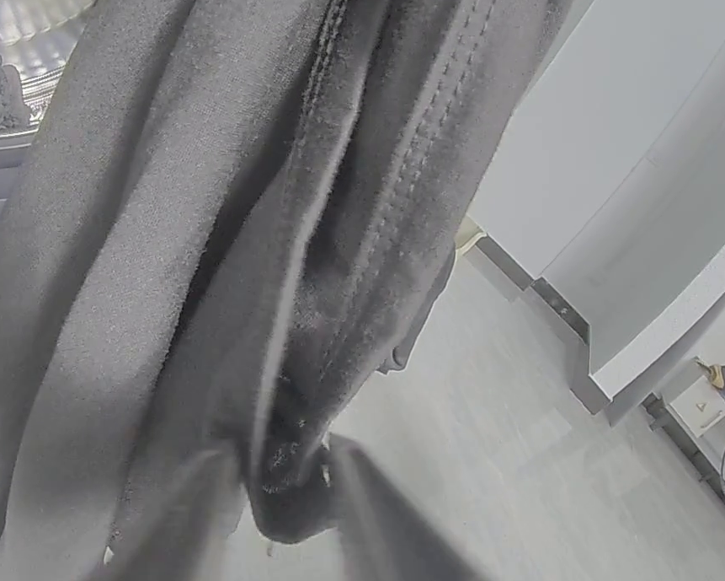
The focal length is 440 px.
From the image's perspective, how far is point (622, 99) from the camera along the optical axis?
1992 millimetres

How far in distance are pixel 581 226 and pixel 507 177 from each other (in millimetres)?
470

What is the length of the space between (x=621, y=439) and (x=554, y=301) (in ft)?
3.379

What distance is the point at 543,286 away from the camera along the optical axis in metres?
2.575

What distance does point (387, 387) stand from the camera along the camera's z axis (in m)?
0.916

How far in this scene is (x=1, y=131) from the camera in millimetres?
214

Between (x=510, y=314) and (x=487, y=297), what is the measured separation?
15.5 centimetres

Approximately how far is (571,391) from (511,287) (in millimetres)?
731

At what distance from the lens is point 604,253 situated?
2.356 meters

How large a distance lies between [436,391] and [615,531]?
697 millimetres

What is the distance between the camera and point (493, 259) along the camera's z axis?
8.078 ft

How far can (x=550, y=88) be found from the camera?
210.4 cm

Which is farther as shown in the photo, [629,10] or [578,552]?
[629,10]

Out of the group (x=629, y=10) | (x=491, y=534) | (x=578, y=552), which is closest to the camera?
(x=491, y=534)

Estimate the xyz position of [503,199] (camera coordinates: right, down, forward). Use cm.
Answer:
(77.9, -47.3, 235.1)

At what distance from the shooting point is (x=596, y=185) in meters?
2.161

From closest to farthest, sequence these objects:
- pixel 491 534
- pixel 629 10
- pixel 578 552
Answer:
pixel 491 534
pixel 578 552
pixel 629 10

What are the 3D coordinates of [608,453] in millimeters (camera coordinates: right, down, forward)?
(883, 593, 1492)

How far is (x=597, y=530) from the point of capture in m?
1.045

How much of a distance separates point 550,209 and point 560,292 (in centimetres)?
51.7

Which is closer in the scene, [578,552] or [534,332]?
[578,552]

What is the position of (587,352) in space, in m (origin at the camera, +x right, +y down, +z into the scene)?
(1.071, 0.317, 2.053)
